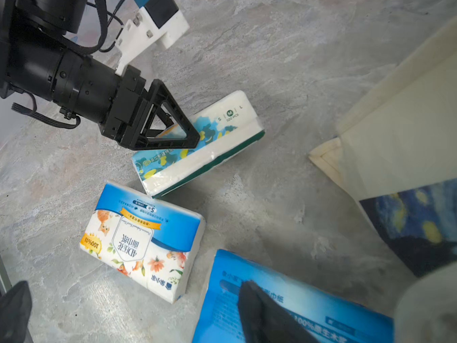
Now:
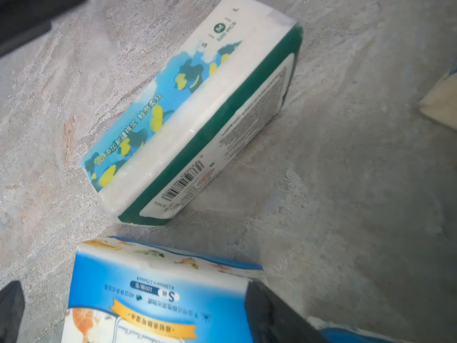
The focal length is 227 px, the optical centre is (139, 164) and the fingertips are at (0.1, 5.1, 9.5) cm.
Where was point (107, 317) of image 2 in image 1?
[116, 215]
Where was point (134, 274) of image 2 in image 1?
[136, 197]
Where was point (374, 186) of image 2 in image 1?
[277, 191]
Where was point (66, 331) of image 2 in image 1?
[91, 221]
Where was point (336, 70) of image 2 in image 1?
[276, 125]
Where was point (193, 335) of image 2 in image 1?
[159, 228]
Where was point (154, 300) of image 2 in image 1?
[143, 210]
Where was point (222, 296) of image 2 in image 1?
[178, 213]
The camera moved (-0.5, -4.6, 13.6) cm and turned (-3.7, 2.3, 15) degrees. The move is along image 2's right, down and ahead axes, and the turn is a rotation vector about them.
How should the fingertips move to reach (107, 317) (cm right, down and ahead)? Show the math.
Match in image 1: (116, 215)
Lens distortion: small
Corrected for the turn = (116, 215) rotated by (3.7, -2.3, -15) degrees = (119, 205)
Parallax in y = 205 - 317 = -112 px
Pixels from centre = 205 - 164 = 41 px
Depth = (focal length · move down - pixels from centre · move ahead) / parallax = (227 · (-4.6) - 41 · 13.6) / (-112) = (-1044.2 - 557.6) / (-112) = -1601.8 / (-112) = 14.3 cm
Right of the camera ≈ -2.0 cm
Down from the camera ≈ 9.0 cm
Offset = (right, down, depth) - fingertips = (-2.0, 9.0, 14.3) - (0.1, 5.1, 9.5) = (-2.1, 3.9, 4.8) cm
Between the fingers? no
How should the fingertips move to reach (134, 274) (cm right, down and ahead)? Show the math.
Match in image 1: (136, 197)
Lens distortion: small
Corrected for the turn = (136, 197) rotated by (3.7, -2.3, -15) degrees = (134, 183)
Parallax in y = 183 - 274 = -91 px
Pixels from centre = 183 - 164 = 19 px
Depth = (focal length · move down - pixels from centre · move ahead) / parallax = (227 · (-4.6) - 19 · 13.6) / (-91) = (-1044.2 - 258.4) / (-91) = -1302.6 / (-91) = 14.3 cm
Right of the camera ≈ -0.3 cm
Down from the camera ≈ 6.5 cm
Offset = (right, down, depth) - fingertips = (-0.3, 6.5, 14.3) - (0.1, 5.1, 9.5) = (-0.4, 1.4, 4.8) cm
Between the fingers? no
